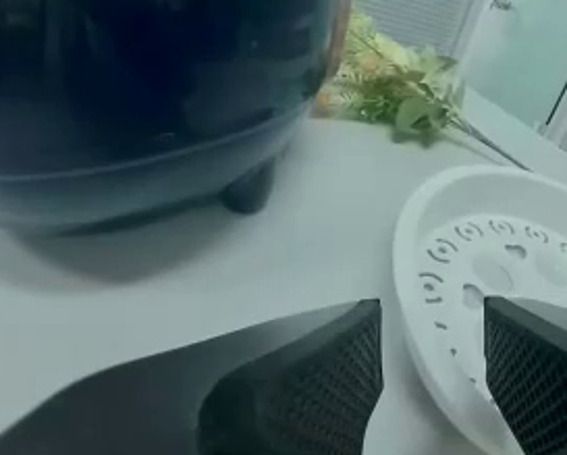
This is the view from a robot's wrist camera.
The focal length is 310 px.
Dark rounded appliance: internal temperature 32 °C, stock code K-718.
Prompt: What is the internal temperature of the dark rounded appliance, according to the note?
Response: The note gives its internal temperature as 32 °C.

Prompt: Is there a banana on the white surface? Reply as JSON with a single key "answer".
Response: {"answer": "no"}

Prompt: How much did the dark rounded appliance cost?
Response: Can't tell from the photo.

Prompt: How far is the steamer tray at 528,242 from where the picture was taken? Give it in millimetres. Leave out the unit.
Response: 176

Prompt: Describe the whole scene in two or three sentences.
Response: A dark, glossy rounded appliance on short feet stands on a white surface, with a white round tray with patterned holes to its right. A bunch of green leaves with some yellowish and orange parts lies behind them. Two dark gripper fingers with textured pads reach in from the bottom of the view.

